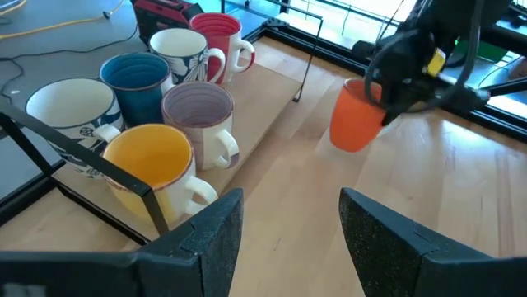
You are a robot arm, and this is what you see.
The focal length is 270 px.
[request] Using the camera's axis convention (x right, y down, z forward), give the vector in inches that goes from the gripper's fingertips to the handle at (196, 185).
[reply] -3.2, 0.6, 6.5
